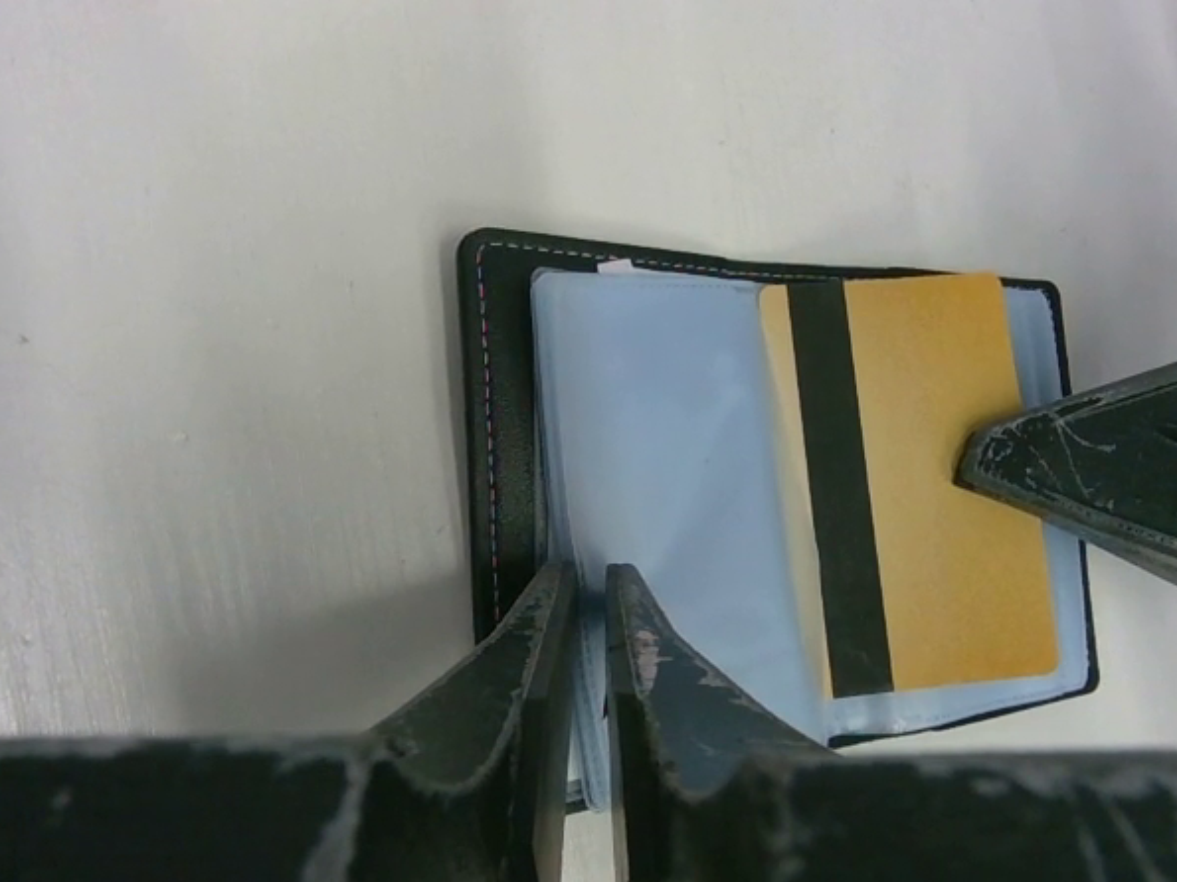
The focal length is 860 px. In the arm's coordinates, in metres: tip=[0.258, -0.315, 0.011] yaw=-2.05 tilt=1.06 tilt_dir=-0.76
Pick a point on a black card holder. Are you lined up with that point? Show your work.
Black card holder: pixel (499, 256)
Going straight down, the gripper lands at: (567, 583)
Gap right in the image ≈ -0.015 m
Gap up in the image ≈ 0.057 m
Image right, in the arm's axes = (cos(yaw), sin(yaw)) = (cos(-2.05), sin(-2.05)) = (-0.461, -0.887)
Image up, in the arm's axes = (-sin(yaw), cos(yaw)) = (0.887, -0.461)
Move = gap right × image right + gap up × image up = -0.015 × (-0.461, -0.887) + 0.057 × (0.887, -0.461) = (0.057, -0.013) m
New position = tip + move = (0.258, -0.315) + (0.057, -0.013) = (0.315, -0.328) m
Length of the move = √(0.057² + (-0.013)²) = 0.058 m
Lined up (within 0.02 m)? 0.058 ≥ 0.02, so no
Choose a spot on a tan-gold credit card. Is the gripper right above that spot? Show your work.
Tan-gold credit card: pixel (918, 562)
Going straight down, the gripper lands at: (567, 583)
Gap right in the image ≈ 0.074 m
Gap up in the image ≈ 0.003 m
Image right, in the arm's axes = (cos(yaw), sin(yaw)) = (cos(-2.05), sin(-2.05)) = (-0.461, -0.887)
Image up, in the arm's axes = (-sin(yaw), cos(yaw)) = (0.887, -0.461)
Move = gap right × image right + gap up × image up = 0.074 × (-0.461, -0.887) + 0.003 × (0.887, -0.461) = (-0.031, -0.067) m
New position = tip + move = (0.258, -0.315) + (-0.031, -0.067) = (0.227, -0.382) m
Length of the move = √((-0.031)² + (-0.067)²) = 0.074 m
Lined up (within 0.02 m)? 0.074 ≥ 0.02, so no
